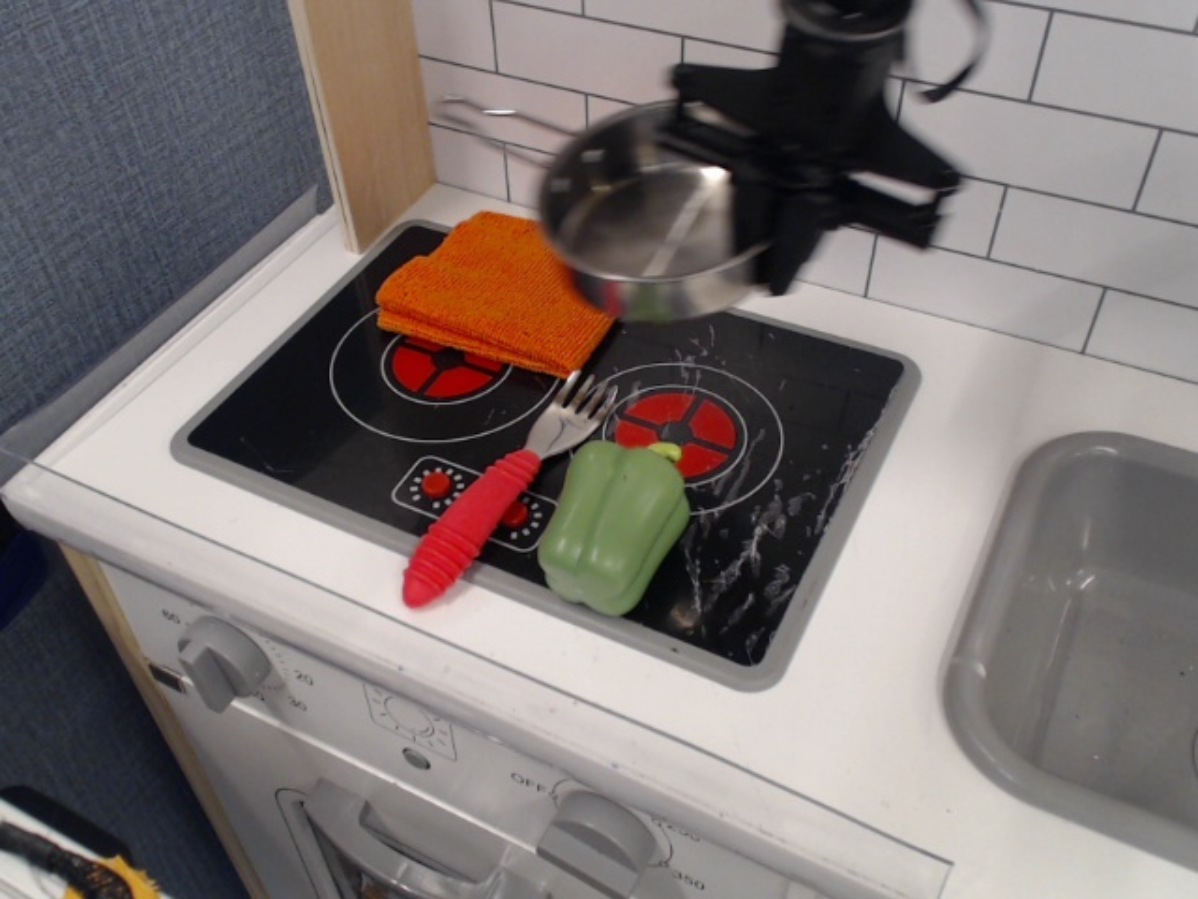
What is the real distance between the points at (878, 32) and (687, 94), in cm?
7.8
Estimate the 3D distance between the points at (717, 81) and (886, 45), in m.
0.069
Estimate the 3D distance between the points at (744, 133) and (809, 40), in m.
0.068
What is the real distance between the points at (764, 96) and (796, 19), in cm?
5.0
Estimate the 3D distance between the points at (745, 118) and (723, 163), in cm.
2.7
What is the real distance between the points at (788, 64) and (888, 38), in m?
0.033
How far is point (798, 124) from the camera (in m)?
0.363
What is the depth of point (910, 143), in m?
0.371
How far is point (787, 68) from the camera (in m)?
0.350
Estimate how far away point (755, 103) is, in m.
0.377
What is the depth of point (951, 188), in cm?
36.0
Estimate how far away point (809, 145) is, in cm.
36.7
